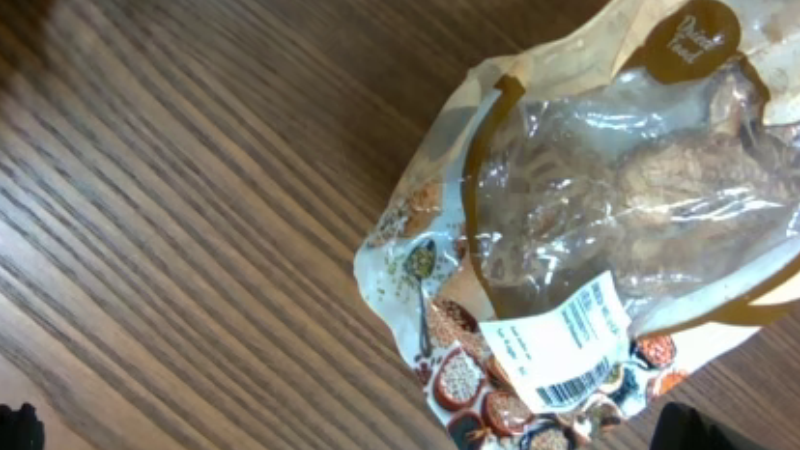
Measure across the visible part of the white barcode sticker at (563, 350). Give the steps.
True size ~ 3.8 cm
Endpoints: (508, 373), (629, 323)
Size in the image = sqrt((629 - 508)**2 + (373 - 323)**2) = 131 px
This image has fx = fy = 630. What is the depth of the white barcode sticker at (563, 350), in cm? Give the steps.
Distance = focal length * true size / size in the image = 630 * 3.8 / 131 = 18.3 cm
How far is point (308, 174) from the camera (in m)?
0.190
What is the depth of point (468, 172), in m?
0.155
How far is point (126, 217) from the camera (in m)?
0.192
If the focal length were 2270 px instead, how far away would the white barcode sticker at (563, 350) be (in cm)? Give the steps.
Distance = focal length * true size / size in the image = 2270 * 3.8 / 131 = 65.8 cm
